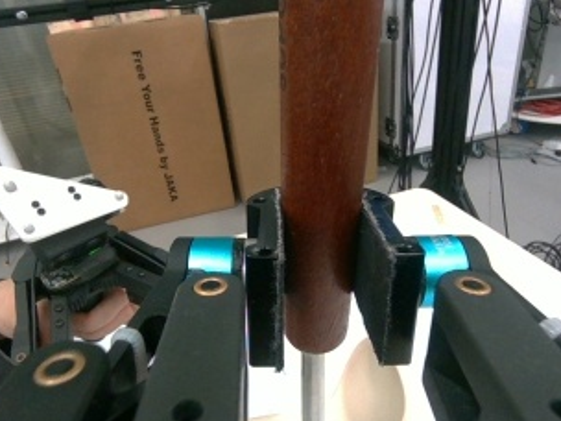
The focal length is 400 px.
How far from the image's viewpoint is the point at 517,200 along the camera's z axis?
6.241 feet

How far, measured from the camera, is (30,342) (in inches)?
9.13

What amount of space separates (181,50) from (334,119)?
179.1cm

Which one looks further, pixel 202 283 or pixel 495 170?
pixel 495 170

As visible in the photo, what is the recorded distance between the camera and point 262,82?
5.785ft

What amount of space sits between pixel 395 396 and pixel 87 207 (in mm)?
260

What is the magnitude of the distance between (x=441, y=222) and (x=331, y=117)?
0.601m

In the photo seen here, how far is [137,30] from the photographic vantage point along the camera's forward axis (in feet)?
5.233

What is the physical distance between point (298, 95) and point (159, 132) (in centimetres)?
183.8

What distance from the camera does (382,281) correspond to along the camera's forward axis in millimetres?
82

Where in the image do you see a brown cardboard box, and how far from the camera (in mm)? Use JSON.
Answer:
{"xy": [135, 124], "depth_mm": 1752}

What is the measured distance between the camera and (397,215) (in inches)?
25.86

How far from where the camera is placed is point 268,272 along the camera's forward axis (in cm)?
7.6

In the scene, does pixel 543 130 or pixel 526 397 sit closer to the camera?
pixel 526 397

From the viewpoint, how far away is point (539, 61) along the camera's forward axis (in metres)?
2.637

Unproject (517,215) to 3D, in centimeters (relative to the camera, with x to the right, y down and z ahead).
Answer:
(105.6, 2.0, 179.4)

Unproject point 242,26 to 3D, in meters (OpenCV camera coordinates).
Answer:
(-0.157, -0.758, 1.640)

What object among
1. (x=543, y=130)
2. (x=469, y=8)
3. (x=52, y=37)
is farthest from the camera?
(x=543, y=130)
